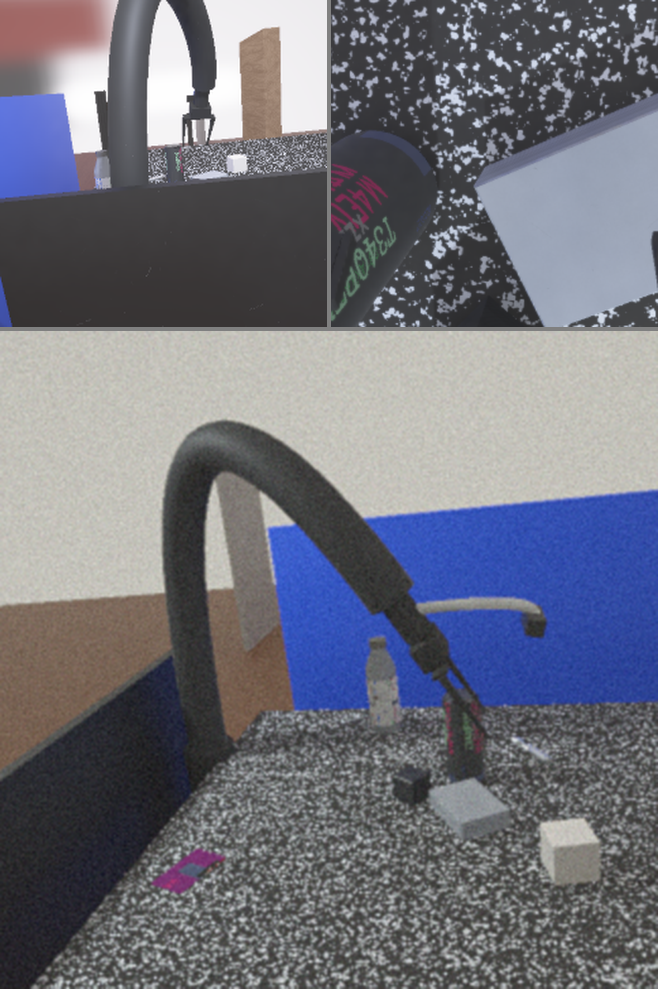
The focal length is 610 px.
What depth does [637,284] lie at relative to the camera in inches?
9.46

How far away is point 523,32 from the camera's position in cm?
24.4

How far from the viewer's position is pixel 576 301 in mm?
247

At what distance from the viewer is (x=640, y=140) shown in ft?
0.731

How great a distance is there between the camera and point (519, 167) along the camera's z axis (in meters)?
0.235
